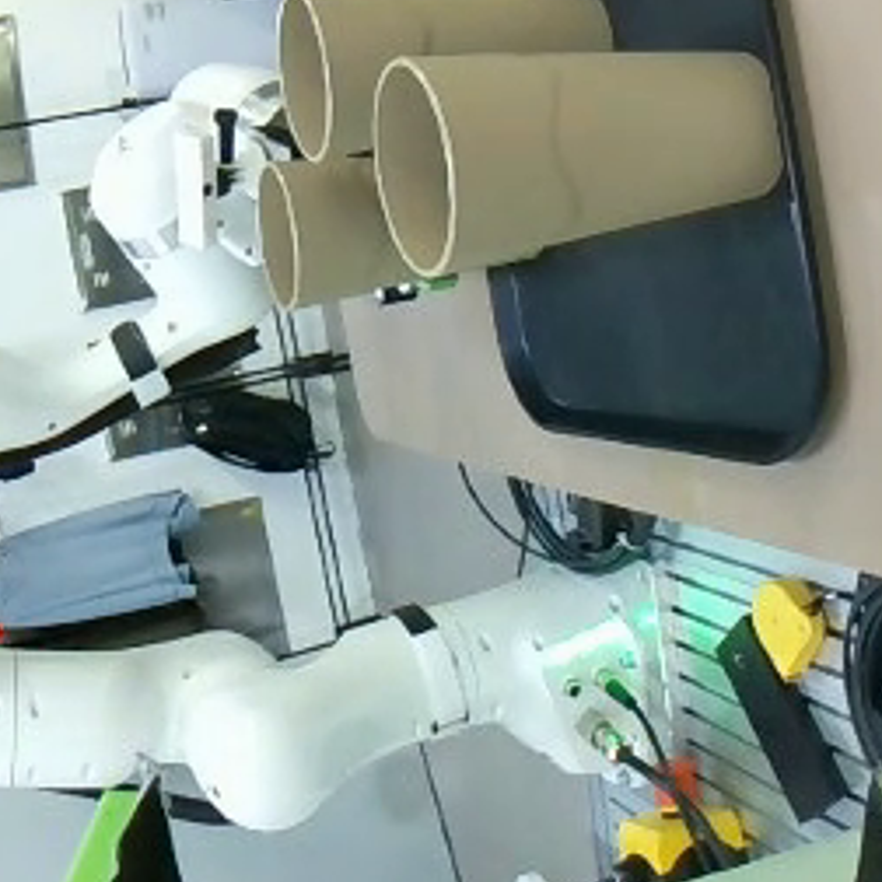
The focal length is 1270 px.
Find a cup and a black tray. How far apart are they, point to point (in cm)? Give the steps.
Cup: pixel (512, 155), depth ~ 45.7 cm
Black tray: pixel (677, 337), depth ~ 64.4 cm
Difference in the image plane ~ 10.0 cm
Depth difference = 64.4 - 45.7 = 18.7 cm
Total distance = sqrt(difference in the image plane**2 + depth difference**2) = sqrt(10.0**2 + 18.7**2) = 21.2 cm
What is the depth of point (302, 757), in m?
0.971
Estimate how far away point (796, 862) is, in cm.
80.1
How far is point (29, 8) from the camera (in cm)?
404.4
